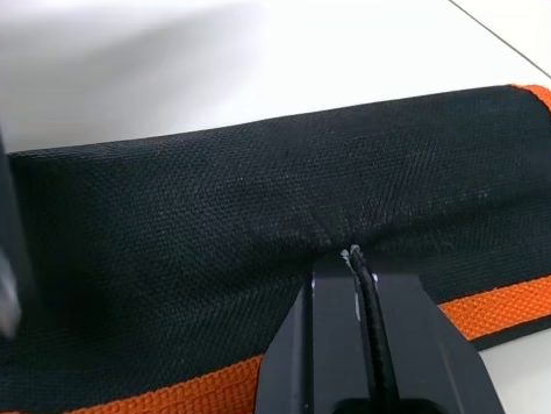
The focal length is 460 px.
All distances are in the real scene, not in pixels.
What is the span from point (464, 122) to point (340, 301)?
78mm

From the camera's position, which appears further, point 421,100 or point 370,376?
point 421,100

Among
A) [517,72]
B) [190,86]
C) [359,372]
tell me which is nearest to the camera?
[359,372]

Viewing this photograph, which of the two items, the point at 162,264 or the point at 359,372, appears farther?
the point at 162,264

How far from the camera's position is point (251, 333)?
0.090m

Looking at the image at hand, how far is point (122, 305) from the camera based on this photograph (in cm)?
9.0

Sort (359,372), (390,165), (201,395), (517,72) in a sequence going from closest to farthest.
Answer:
(359,372)
(201,395)
(390,165)
(517,72)

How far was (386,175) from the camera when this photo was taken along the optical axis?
111 millimetres

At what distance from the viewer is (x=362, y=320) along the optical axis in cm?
6.8

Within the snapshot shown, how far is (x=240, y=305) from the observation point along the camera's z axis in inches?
3.63

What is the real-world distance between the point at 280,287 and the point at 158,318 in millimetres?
25

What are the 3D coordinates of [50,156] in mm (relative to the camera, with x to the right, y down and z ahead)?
(-48, -11, 100)

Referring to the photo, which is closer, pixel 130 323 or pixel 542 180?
pixel 130 323

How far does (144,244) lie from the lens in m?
0.095

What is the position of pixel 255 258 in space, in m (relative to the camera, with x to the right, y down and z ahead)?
(-0.004, 0.011, 0.096)

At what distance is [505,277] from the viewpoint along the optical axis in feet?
0.341

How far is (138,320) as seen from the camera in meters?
0.089

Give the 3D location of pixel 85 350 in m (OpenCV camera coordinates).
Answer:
(-0.035, 0.027, 0.086)

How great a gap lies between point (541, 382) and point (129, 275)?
0.099 meters

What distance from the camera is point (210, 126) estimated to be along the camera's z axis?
0.138m

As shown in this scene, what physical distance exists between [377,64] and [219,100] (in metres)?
0.064

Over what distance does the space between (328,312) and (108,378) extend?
4.4 centimetres
